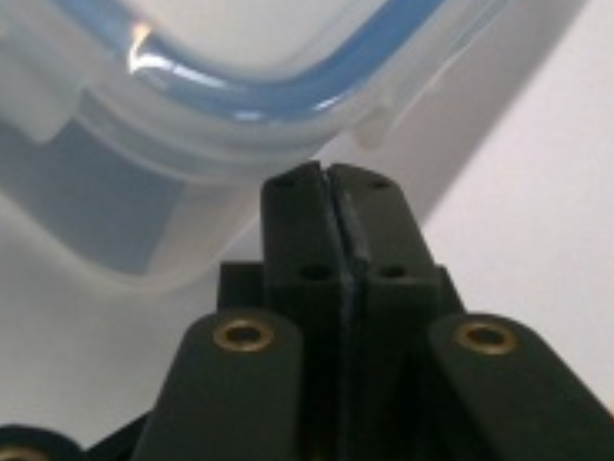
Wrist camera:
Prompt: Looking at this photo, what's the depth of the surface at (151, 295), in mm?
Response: 132 millimetres

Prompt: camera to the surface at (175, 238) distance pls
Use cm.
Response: 12.2 centimetres

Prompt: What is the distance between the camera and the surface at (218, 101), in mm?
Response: 74 millimetres

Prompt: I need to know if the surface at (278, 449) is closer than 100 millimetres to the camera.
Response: yes

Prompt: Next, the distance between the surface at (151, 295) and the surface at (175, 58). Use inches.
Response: 2.6 inches

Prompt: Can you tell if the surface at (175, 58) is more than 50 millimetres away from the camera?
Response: yes

